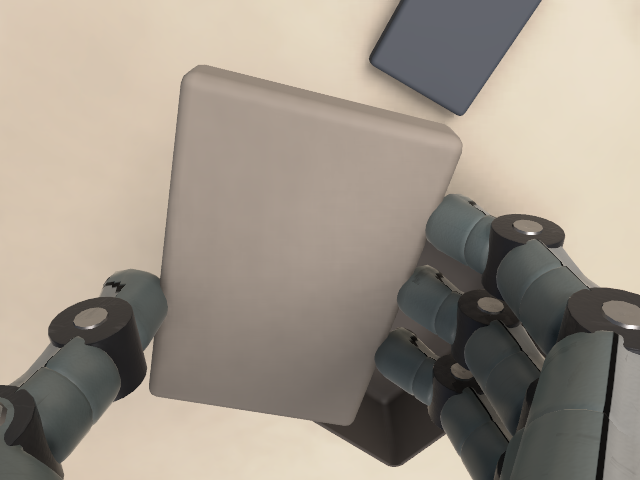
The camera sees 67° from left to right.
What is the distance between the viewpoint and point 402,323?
339 mm

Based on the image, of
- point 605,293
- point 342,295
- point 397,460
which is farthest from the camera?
point 397,460

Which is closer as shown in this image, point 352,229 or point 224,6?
point 352,229

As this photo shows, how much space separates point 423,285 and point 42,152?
0.26 metres

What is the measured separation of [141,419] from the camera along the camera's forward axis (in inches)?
15.25

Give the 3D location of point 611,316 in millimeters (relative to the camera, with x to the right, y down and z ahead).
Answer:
(41, 11, 67)

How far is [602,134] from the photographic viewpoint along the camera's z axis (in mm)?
280

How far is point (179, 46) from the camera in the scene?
0.26 meters

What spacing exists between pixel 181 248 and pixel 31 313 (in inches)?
11.32

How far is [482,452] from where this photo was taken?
0.10 metres

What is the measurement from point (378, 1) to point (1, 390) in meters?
0.24

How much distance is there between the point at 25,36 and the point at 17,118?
46 millimetres

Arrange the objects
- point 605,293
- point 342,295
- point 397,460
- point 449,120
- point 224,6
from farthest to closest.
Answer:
point 397,460 > point 449,120 > point 224,6 > point 342,295 > point 605,293

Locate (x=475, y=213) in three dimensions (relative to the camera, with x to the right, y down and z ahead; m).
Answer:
(0.033, -0.006, 0.101)

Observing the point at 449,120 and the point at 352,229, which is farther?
the point at 449,120

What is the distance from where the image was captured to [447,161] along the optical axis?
10.1 cm

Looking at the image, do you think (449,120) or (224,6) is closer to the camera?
(224,6)

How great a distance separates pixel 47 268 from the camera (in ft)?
1.05

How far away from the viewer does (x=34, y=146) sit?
11.01 inches

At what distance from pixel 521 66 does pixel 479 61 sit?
0.03m

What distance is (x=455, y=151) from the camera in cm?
10.1

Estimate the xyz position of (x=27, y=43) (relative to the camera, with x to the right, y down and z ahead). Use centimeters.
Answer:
(-15.4, -10.4, 25.3)

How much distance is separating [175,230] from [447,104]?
0.635 feet
